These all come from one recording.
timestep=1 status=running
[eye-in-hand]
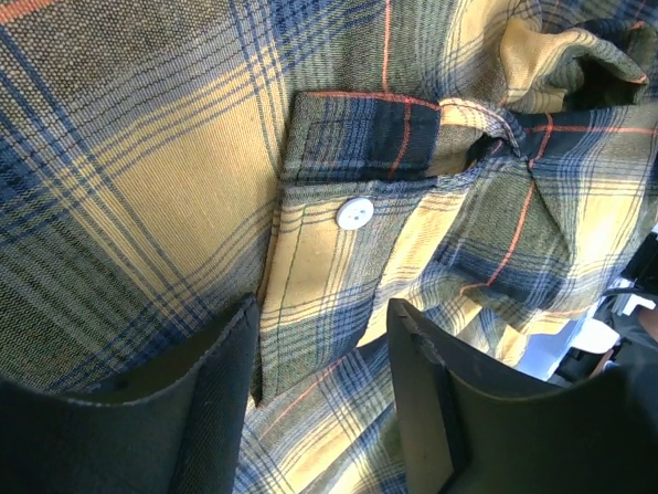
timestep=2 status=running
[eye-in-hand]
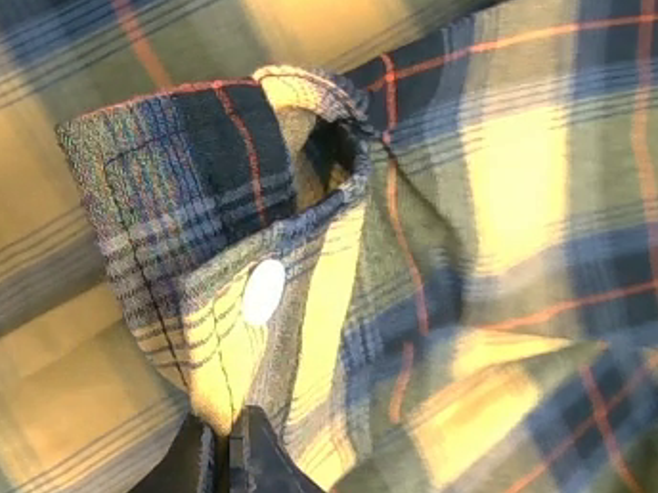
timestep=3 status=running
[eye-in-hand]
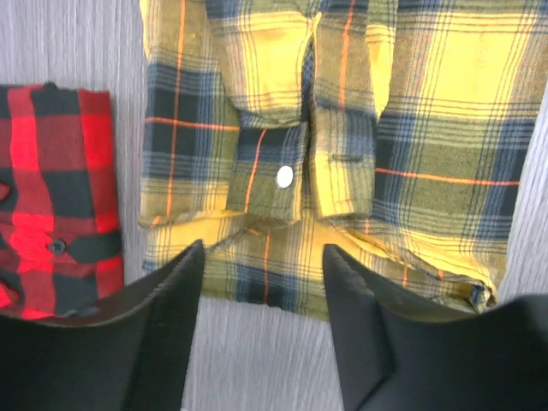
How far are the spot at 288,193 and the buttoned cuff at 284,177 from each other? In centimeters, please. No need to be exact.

1 centimeter.

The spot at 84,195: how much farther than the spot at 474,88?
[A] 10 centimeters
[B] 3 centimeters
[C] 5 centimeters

C

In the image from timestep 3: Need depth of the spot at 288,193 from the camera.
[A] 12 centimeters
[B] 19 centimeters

B

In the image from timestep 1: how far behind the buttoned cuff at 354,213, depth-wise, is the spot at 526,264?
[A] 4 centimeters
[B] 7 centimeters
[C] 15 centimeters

B

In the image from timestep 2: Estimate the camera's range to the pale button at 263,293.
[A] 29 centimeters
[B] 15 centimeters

B

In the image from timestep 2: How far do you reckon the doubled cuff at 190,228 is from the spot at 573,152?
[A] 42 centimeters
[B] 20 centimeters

B

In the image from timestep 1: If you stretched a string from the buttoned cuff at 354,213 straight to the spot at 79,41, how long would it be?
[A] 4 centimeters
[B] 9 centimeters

B

